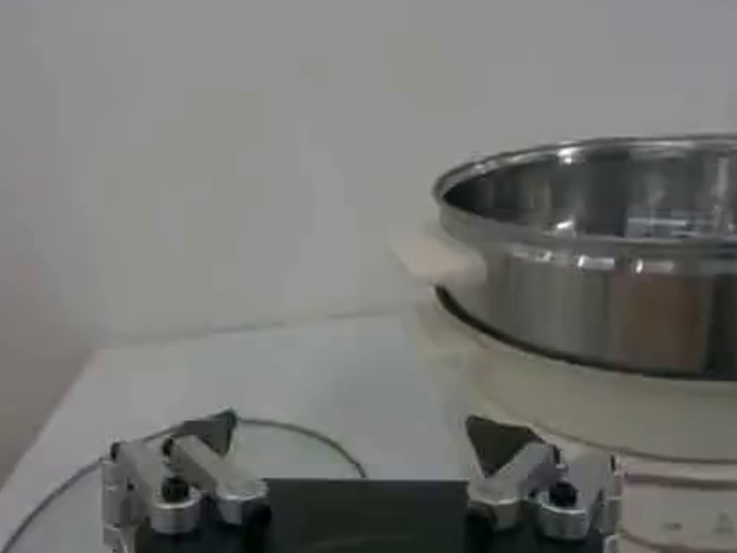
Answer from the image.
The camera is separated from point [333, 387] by 60.9 cm.
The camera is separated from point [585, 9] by 64.5 cm.
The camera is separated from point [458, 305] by 39.5 cm.
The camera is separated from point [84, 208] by 68.7 cm.
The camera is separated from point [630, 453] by 34.6 cm.
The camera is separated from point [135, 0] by 60.9 cm.
